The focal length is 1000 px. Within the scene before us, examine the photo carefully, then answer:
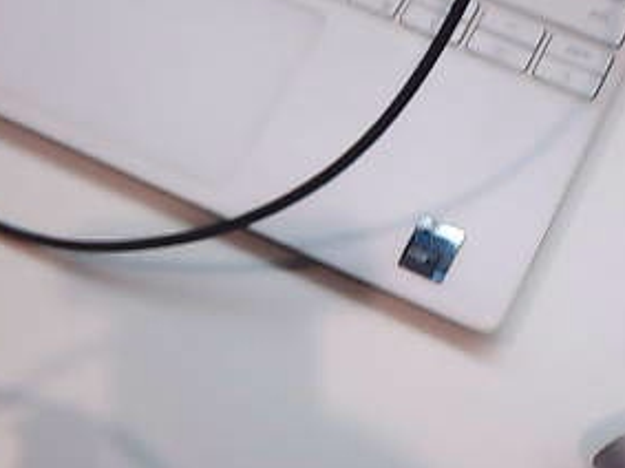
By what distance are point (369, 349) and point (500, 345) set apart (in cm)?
3.8

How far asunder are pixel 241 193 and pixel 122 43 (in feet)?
0.221

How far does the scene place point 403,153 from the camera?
0.999 ft

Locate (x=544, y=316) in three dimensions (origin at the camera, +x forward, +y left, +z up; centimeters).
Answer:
(28.5, -6.7, -2.4)

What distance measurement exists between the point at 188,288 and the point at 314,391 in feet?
0.163

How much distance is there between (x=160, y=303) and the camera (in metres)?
0.299

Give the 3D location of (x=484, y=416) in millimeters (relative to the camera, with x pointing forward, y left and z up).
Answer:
(275, -48, -51)

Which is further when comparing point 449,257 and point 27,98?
point 27,98

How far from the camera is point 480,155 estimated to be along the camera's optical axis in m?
0.301

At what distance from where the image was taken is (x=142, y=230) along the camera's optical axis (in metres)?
0.310

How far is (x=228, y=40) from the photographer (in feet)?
1.074

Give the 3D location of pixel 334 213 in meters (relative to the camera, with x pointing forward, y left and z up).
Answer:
(0.299, -0.007, 0.006)

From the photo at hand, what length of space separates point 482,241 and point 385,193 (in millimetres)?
33

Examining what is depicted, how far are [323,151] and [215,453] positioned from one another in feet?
0.314

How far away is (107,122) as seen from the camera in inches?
12.57

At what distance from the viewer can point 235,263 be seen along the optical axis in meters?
0.302

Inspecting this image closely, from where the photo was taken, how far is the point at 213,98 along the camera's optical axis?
12.56 inches

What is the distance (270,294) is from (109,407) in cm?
5.5

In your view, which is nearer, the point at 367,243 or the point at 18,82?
the point at 367,243

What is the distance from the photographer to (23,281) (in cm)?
30.7
